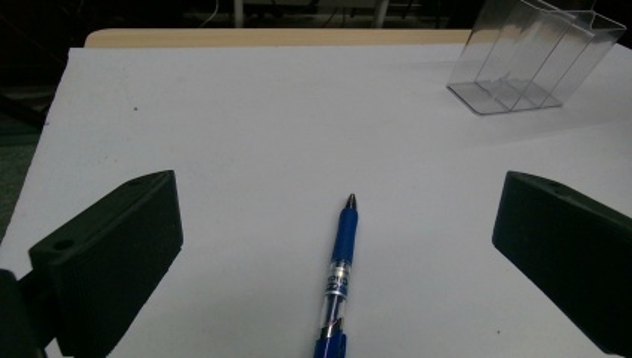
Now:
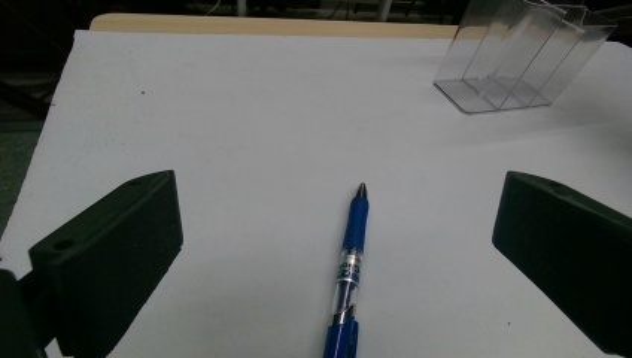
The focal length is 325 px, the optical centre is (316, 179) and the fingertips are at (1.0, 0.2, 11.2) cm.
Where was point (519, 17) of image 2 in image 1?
[530, 21]
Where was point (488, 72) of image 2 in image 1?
[500, 75]
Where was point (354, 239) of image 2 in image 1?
[342, 251]
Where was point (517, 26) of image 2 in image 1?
[529, 30]
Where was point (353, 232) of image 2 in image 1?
[342, 244]
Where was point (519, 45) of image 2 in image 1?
[531, 48]
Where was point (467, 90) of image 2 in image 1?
[479, 92]
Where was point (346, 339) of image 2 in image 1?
[334, 352]
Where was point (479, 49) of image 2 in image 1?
[491, 53]
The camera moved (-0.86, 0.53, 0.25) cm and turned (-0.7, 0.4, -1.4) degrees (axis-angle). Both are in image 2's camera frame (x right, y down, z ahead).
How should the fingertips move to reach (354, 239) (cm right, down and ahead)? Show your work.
In image 1: (342, 251)
Lens distortion: small
Without the rotation = (342, 251) rotated by (0.7, -0.4, 1.4) degrees = (338, 247)
Shift in x = 338 - 354 = -16 px
Pixels from centre = 338 - 316 = 22 px
Depth = (focal length · move right - pixels from centre · move ahead) / shift = (325 · (-0.86) - 22 · 0.25) / (-16) = (-279.5 - 5.5) / (-16) = -285 / (-16) = 17.8 cm
Right of the camera = (x - centre x) · depth / focal length = (354 - 316) · 17.8 / 325 = 2.1 cm
Down from the camera = (y - centre y) · depth / focal length = (239 - 179) · 17.8 / 325 = 3.3 cm
From the fingertips = (right, down, depth) - fingertips = (2.1, 3.3, 17.8) - (1.0, 0.2, 11.2) = (1.1, 3.1, 6.6) cm
Between the fingers? no
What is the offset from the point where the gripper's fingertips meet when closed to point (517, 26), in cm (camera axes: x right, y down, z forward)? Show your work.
In image 1: (529, 30)
Lens distortion: too large to triangulate
Depth by eye ≈ 25.8 cm
Right of the camera ≈ 16.2 cm
Down from the camera ≈ -12.3 cm
From the fingertips = (right, down, depth) - fingertips = (16.2, -12.3, 25.8) - (1.0, 0.2, 11.2) = (15.2, -12.5, 14.6) cm
Between the fingers? no
